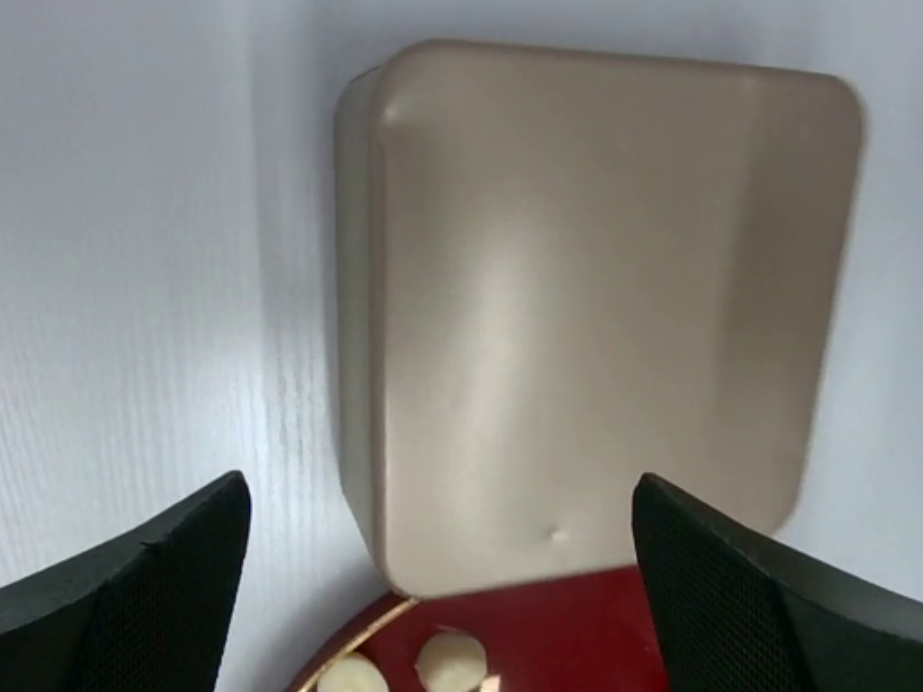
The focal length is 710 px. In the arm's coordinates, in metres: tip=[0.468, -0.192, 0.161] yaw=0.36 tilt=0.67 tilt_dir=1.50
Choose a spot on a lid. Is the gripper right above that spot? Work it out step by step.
Lid: at (592, 242)
Going straight down, the gripper lands at: (356, 390)
Error right in the image ≈ 0.073 m
Error up in the image ≈ 0.046 m
Image right, in the arm's axes = (cos(yaw), sin(yaw)) = (cos(0.36), sin(0.36)) = (0.936, 0.352)
Image up, in the arm's axes = (-sin(yaw), cos(yaw)) = (-0.352, 0.936)
Move = error right × image right + error up × image up = 0.073 × (0.936, 0.352) + 0.046 × (-0.352, 0.936) = (0.052, 0.069) m
New position = tip + move = (0.468, -0.192) + (0.052, 0.069) = (0.520, -0.123) m
Distance to move = √(0.052² + 0.069²) = 0.086 m
Lined up (within 0.02 m)? 0.086 ≥ 0.02, so no
